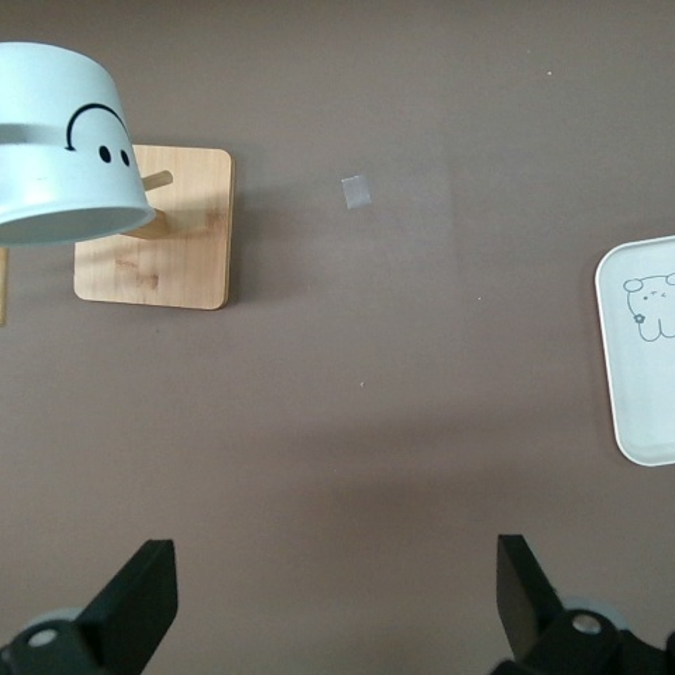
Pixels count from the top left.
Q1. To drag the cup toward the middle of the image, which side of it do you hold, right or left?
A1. Right.

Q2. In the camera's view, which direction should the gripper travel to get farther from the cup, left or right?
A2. Right.

